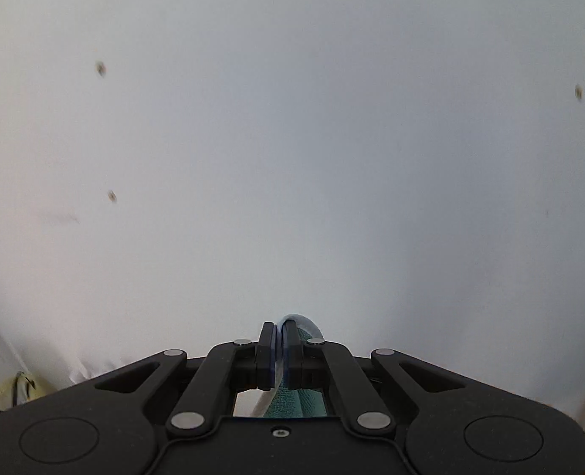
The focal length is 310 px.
Operator: How far is point <263, 465> from where the picture was taken?
Robot: 4.3cm
Operator: Check whether point <42, 456> lies at a greater depth than point <473, 315>. Yes or no?
Robot: no
Operator: Of point <331, 328> and point <386, 390>, which one is farther from the camera?
Robot: point <331, 328>
Operator: Point <109, 384> and point <397, 318>: which of them is farther from the lens?
Robot: point <397, 318>
